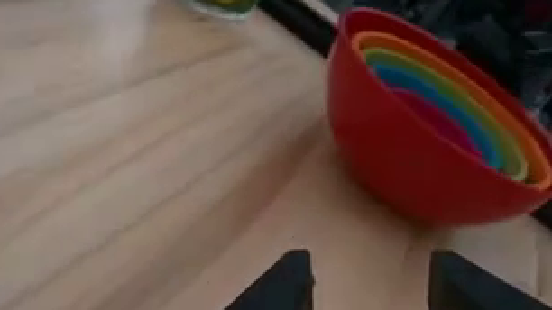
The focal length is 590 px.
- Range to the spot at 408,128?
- 43.7 cm
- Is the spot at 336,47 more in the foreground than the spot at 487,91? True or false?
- true
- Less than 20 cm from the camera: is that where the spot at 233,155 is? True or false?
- false
